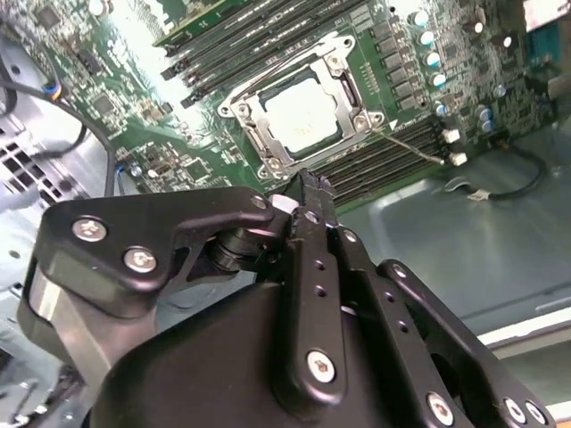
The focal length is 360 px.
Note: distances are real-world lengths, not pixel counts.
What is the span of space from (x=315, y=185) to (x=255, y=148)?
119mm

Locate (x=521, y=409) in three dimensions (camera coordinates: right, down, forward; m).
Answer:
(0.053, 0.044, 0.078)

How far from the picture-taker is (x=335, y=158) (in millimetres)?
270

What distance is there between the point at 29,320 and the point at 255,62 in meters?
0.202

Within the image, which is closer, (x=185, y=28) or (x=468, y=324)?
(x=468, y=324)

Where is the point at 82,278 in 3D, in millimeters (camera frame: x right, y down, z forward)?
(-37, 12, 65)

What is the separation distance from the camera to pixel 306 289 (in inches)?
3.16

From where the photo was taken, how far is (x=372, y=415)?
6.5cm

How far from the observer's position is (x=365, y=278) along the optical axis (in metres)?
0.098

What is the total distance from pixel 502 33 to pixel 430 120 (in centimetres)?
6.6

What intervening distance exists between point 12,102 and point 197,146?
12.6 cm

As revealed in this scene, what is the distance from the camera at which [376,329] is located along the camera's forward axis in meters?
0.082

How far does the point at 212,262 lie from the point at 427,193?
0.212m

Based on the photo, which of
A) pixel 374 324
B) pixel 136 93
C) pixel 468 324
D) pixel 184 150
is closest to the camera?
pixel 374 324

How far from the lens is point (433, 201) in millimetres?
262

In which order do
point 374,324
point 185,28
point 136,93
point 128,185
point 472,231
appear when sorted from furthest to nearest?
point 128,185
point 136,93
point 472,231
point 185,28
point 374,324

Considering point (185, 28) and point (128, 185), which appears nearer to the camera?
point (185, 28)

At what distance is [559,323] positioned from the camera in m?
0.150

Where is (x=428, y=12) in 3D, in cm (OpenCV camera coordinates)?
(9.0, -12.4, 21.7)

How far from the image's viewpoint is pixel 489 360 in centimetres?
9.0

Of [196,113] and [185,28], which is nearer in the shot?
[185,28]

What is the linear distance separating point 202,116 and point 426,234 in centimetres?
17.6

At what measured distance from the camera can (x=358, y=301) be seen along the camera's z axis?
0.314 feet
